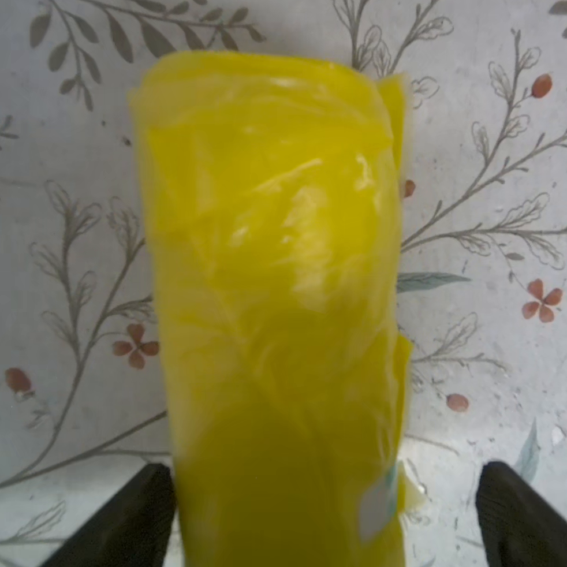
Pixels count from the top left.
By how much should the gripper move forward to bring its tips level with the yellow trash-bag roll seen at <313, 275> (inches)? Roughly 0.3 in
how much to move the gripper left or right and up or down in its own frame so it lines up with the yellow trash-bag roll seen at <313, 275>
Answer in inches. 0.2 in to the left; 2.0 in up
